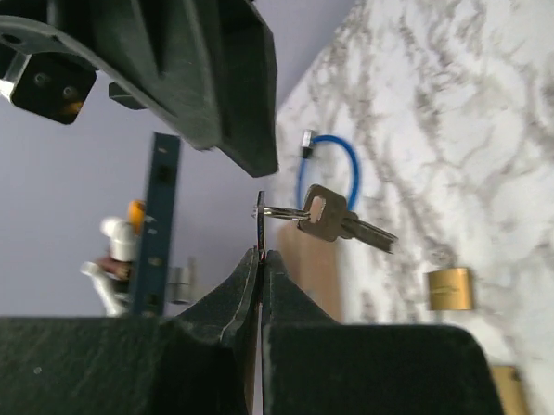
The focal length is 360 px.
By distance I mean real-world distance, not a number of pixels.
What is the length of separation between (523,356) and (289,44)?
0.758 meters

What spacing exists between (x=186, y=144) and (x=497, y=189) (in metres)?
0.731

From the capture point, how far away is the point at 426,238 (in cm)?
46.1

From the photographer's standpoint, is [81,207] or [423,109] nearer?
[423,109]

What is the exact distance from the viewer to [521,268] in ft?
1.135

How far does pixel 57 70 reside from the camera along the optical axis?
0.214 metres

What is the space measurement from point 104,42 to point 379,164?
1.603 ft

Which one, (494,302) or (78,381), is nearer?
(78,381)

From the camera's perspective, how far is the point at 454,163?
0.439 metres

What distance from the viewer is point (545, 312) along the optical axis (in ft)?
1.049

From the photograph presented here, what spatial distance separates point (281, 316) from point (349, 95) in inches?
26.18

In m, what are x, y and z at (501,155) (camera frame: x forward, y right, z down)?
(0.385, 0.240, -0.056)

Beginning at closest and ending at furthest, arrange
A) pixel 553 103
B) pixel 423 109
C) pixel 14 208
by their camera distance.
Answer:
pixel 553 103 < pixel 423 109 < pixel 14 208

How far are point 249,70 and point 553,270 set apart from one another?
0.322 meters

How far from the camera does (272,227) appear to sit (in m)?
0.928

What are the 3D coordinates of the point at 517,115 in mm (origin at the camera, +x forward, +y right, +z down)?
(375, 251, -96)

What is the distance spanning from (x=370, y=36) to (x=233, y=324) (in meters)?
0.691

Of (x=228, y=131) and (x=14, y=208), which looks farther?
(x=14, y=208)

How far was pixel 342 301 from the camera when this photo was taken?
60.0cm

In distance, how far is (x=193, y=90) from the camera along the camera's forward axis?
12.4 centimetres

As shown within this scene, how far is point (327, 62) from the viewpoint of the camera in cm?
79.7

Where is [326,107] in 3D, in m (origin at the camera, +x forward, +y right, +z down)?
(0.767, 0.103, -0.209)

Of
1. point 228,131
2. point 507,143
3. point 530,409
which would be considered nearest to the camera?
point 228,131
